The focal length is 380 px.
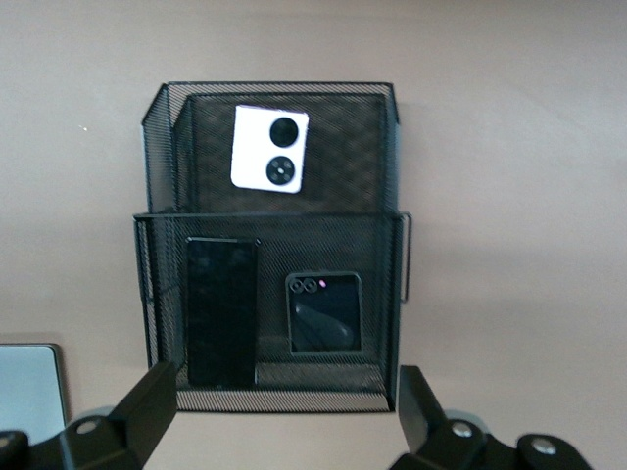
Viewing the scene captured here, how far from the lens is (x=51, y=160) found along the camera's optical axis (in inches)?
19.19

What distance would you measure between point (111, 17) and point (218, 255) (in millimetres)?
338

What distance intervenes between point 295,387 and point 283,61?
1.254 feet

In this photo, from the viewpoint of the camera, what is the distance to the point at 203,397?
39.1 cm

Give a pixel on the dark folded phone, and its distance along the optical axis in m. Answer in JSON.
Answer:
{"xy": [325, 313], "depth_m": 0.368}

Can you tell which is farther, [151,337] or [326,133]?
[326,133]

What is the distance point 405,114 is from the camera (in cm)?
47.0

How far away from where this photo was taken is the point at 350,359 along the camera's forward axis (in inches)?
18.71

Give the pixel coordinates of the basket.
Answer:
[268,87]

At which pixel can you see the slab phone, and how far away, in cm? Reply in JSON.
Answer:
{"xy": [222, 311], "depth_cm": 37.1}

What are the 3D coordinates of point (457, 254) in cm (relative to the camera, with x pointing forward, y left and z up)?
(50.0, -18.6, -2.3)

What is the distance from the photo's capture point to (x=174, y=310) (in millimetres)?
430

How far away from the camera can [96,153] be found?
0.485m

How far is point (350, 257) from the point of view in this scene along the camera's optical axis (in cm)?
49.3

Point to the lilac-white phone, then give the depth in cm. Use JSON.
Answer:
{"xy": [270, 150], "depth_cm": 39.9}

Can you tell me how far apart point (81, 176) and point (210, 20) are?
0.258 meters

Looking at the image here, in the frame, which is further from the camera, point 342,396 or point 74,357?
point 74,357

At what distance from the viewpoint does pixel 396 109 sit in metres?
0.365

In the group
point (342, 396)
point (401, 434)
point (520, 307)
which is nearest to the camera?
point (342, 396)

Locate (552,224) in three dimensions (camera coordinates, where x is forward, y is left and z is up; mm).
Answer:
(491, -308, 15)

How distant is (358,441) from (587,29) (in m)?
0.616
